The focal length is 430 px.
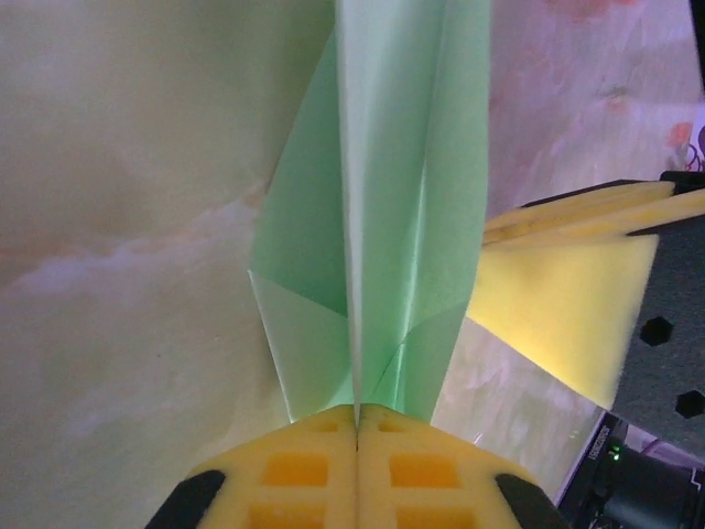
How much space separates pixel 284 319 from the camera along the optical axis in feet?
0.282

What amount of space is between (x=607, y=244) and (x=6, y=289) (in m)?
0.095

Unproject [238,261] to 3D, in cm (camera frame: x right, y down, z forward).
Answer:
(-2.0, 0.0, 7.7)

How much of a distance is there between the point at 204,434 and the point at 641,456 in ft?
1.348

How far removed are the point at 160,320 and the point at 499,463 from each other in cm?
5.8

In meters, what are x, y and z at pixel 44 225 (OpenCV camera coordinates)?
(-0.040, -0.005, 0.055)

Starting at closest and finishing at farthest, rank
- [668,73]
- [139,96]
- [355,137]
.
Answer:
[139,96]
[355,137]
[668,73]

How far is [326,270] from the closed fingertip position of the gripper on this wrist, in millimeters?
30

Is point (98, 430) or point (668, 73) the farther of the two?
point (668, 73)

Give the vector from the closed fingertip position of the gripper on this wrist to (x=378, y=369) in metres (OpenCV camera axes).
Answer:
(0.005, -0.005, 0.007)

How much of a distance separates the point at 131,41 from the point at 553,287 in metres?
0.085

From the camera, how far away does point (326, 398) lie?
0.314 ft

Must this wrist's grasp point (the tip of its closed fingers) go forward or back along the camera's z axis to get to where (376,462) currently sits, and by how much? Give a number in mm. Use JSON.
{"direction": "back", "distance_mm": 28}

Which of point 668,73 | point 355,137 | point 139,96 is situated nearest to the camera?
point 139,96

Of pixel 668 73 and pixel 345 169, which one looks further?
pixel 668 73

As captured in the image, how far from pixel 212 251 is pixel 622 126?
0.265m

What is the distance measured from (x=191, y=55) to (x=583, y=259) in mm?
78

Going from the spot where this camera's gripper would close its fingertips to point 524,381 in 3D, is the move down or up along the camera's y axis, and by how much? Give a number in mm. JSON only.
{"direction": "down", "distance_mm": 27}

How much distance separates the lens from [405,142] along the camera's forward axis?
0.322 ft

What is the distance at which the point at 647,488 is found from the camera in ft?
1.107

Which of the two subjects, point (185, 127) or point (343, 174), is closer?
point (185, 127)

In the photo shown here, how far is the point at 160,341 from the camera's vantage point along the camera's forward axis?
0.227 feet

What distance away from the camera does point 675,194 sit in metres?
0.111

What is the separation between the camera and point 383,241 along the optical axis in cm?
9.8

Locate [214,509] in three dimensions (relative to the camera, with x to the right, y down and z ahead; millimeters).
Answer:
(-18, 32, 55)

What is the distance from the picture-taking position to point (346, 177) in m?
0.088

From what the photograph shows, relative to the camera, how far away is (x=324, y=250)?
0.088 meters
